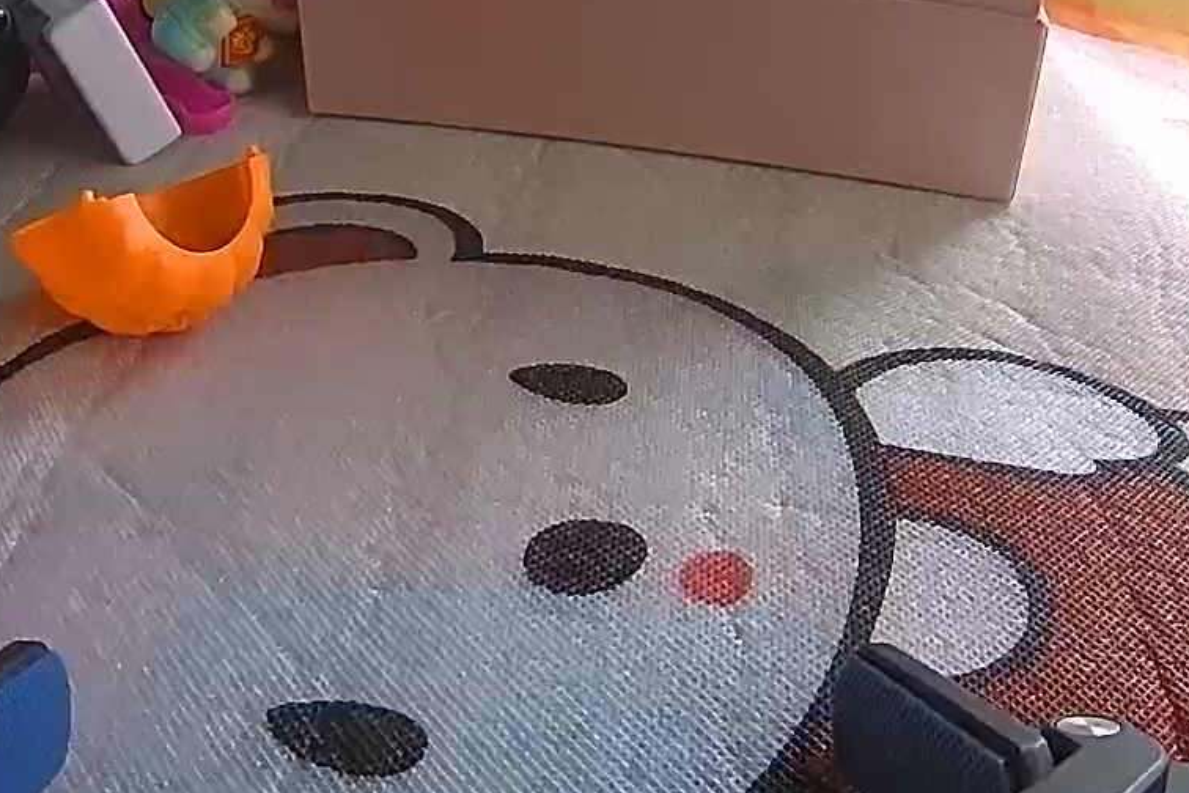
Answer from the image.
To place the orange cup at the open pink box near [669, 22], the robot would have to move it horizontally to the right in the image.
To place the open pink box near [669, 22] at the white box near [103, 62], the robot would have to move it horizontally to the left in the image.
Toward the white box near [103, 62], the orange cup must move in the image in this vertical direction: up.
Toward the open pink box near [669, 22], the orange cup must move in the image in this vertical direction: up.
